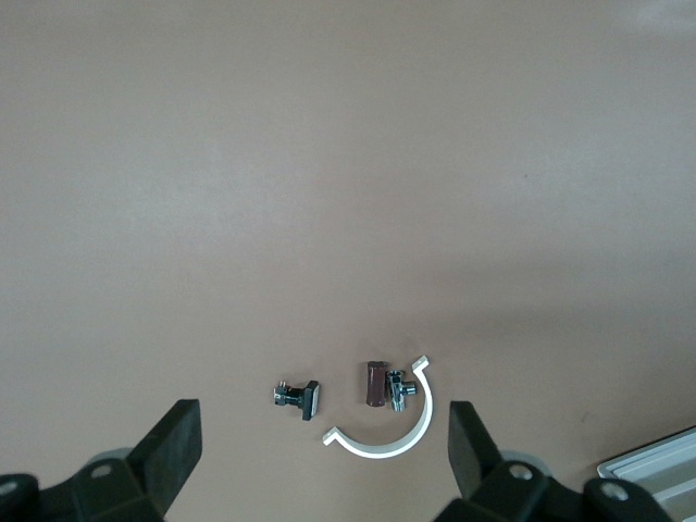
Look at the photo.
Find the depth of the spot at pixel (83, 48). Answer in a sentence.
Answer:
It's about 59 cm away.
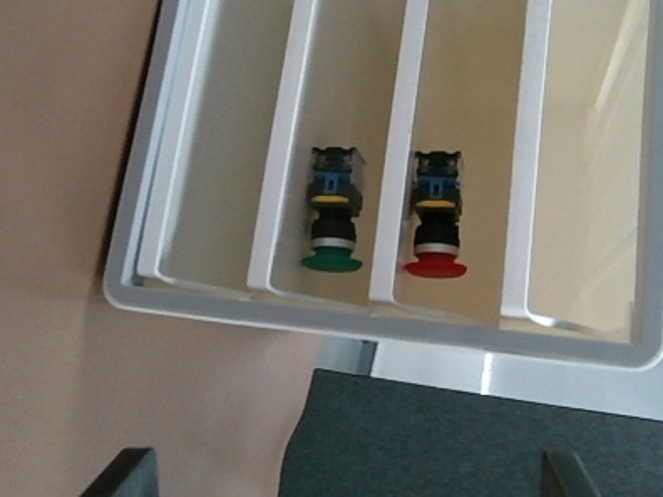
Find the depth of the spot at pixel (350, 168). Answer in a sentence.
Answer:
It's about 41 cm away.
